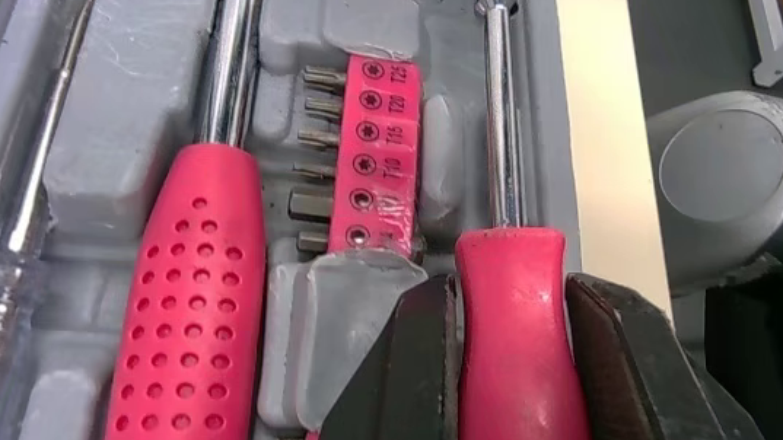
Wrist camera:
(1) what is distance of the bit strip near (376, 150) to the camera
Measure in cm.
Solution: About 11.3 centimetres
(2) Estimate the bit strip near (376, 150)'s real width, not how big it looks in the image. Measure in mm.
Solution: About 16 millimetres
